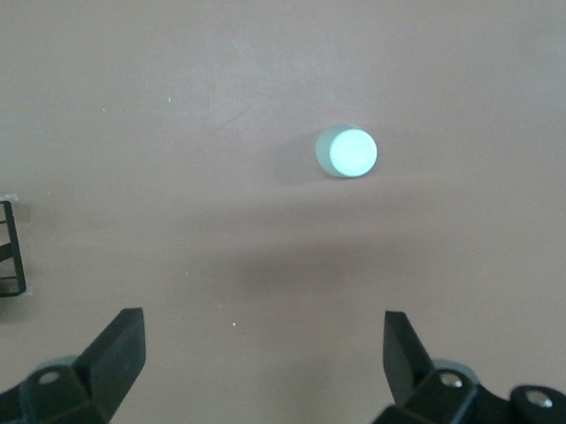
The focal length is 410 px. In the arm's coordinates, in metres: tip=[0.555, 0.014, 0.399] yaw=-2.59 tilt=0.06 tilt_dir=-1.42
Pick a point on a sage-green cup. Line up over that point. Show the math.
Sage-green cup: pixel (347, 154)
Spot straight below the gripper: (277, 199)
Offset right in the picture ≈ 0.083 m
Offset up in the picture ≈ 0.062 m
Picture right, in the arm's axes = (cos(yaw), sin(yaw)) = (cos(-2.59), sin(-2.59)) = (-0.852, -0.524)
Picture up, in the arm's axes = (-sin(yaw), cos(yaw)) = (0.524, -0.852)
Move = offset right × picture right + offset up × picture up = 0.083 × (-0.852, -0.524) + 0.062 × (0.524, -0.852) = (-0.038, -0.096) m
Goal = tip + move = (0.555, 0.014) + (-0.038, -0.096) = (0.517, -0.082) m
Distance to move = √((-0.038)² + (-0.096)²) = 0.103 m
Lined up already (within 0.02 m)? 0.103 ≥ 0.02, so no
